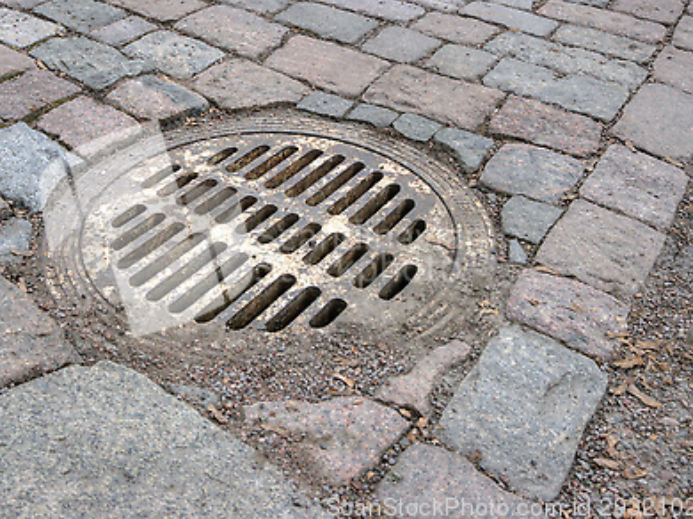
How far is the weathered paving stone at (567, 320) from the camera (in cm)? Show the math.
Edge pixels: (513, 285), (618, 334)
Real size ~ 34.1 cm
Apparent size = sqrt((618 - 513)**2 + (334 - 285)**2) = 116 px
Focal length ~ 700 px
Depth = focal length * real size / apparent size = 700 * 34.1 / 116 = 205.8 cm
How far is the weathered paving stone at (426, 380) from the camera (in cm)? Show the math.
Edge pixels: (386, 402), (470, 345)
Real size ~ 26.7 cm
Apparent size = sqrt((470 - 386)**2 + (402 - 345)**2) = 102 px
Depth = focal length * real size / apparent size = 700 * 26.7 / 102 = 183.2 cm
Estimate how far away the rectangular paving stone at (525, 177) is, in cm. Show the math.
Edge pixels: (487, 161), (578, 181)
Real size ~ 34.5 cm
Apparent size = sqrt((578 - 487)**2 + (181 - 161)**2) = 93 px
Depth = focal length * real size / apparent size = 700 * 34.5 / 93 = 259.7 cm
